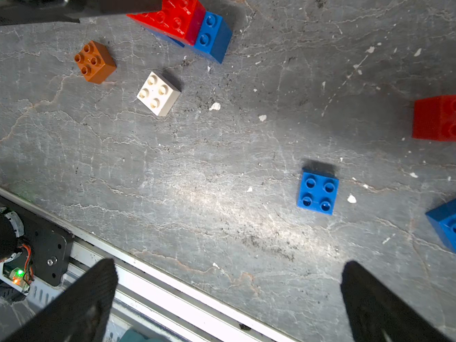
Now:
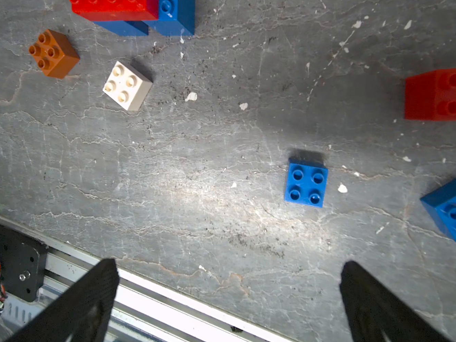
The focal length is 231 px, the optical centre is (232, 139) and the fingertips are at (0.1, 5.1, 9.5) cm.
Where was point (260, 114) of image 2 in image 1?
[277, 125]
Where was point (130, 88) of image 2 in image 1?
[161, 96]
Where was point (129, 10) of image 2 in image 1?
[170, 33]
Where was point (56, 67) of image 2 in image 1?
[96, 74]
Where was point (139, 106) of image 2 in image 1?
[167, 112]
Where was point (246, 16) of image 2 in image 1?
[269, 37]
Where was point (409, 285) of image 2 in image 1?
[413, 296]
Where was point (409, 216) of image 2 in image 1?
[414, 229]
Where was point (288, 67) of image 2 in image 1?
[305, 85]
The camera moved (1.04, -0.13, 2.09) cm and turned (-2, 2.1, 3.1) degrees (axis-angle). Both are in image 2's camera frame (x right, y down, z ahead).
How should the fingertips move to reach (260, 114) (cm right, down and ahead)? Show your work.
Same point in image 1: (277, 125)
Lens distortion: small
Without the rotation = (277, 125) rotated by (2, -2.1, -3.1) degrees = (267, 115)
Shift in x = 267 − 260 = 7 px, too small to triangulate
Estimated depth ≈ 21.3 cm
Right of the camera ≈ 2.6 cm
Down from the camera ≈ -2.1 cm
Offset = (right, down, depth) − fingertips = (2.6, -2.1, 21.3) − (0.1, 5.1, 9.5) = (2.5, -7.2, 11.8) cm
Would closing now pinch that exact spot? no
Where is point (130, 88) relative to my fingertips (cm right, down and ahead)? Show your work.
Same point in image 1: (161, 96)
Lens distortion: small
Without the rotation = (161, 96) rotated by (2, -2.1, -3.1) degrees = (149, 91)
Shift in x = 149 − 130 = 19 px
Pixels from centre = 149 − 232 = -83 px
Depth = (focal length × move right − pixels from centre × move ahead) ÷ shift = (231 × 1.04 − (-83) × 2.09) ÷ 19 = (240.24 − (-173.47)) ÷ 19 = 413.71 ÷ 19 = 21.8 cm
Right of the camera ≈ -9.5 cm
Down from the camera ≈ -4.4 cm
Offset = (right, down, depth) − fingertips = (-9.5, -4.4, 21.8) − (0.1, 5.1, 9.5) = (-9.6, -9.5, 12.3) cm
Would closing now pinch that exact spot? no
